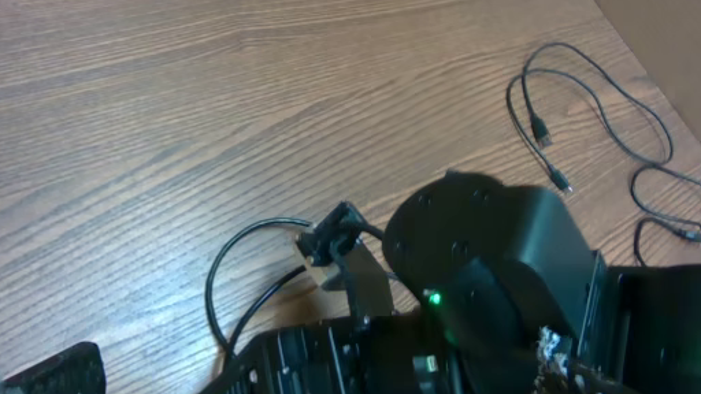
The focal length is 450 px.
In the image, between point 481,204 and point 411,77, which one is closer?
point 481,204

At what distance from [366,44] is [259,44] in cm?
13.1

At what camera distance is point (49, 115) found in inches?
13.81

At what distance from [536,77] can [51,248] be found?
0.615m

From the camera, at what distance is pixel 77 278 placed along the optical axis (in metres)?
0.313

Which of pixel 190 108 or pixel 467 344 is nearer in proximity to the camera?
pixel 467 344

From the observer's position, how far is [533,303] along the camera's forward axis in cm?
16.8

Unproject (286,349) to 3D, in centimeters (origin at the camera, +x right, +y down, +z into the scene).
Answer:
(-3.3, 8.0, 22.9)

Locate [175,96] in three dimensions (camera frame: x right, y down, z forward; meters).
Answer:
(-0.160, -0.092, 0.403)

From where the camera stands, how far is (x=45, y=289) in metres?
0.302

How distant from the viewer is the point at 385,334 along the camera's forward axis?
24.5 centimetres

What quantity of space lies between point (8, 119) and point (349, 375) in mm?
327

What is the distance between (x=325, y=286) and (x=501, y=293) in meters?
0.133

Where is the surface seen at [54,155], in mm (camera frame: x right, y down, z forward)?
(-234, -33, 340)

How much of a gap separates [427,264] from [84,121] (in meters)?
0.326

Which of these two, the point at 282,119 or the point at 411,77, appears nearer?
the point at 282,119

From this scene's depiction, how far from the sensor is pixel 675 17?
72.2 centimetres

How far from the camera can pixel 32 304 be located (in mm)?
295

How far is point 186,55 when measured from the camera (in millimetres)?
425

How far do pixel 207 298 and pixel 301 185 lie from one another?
0.449 feet

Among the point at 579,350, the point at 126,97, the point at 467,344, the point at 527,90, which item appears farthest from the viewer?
the point at 527,90

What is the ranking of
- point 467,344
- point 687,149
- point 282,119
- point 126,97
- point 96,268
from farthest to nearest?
point 687,149 → point 282,119 → point 126,97 → point 96,268 → point 467,344

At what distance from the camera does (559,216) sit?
0.168m
